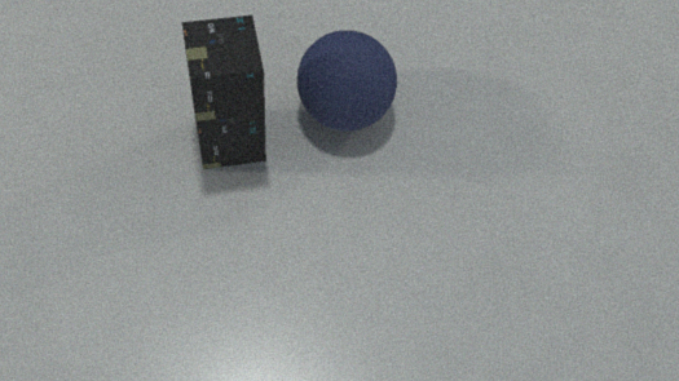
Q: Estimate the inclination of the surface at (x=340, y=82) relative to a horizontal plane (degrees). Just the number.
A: 39
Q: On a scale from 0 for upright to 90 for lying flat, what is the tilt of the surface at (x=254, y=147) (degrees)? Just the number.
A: 0
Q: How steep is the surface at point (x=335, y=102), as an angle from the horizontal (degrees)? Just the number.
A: 64
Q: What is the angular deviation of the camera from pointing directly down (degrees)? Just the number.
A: 29
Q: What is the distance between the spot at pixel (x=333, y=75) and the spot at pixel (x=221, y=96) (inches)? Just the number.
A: 2.6
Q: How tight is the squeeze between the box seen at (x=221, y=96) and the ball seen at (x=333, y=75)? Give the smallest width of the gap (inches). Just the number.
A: 0.9
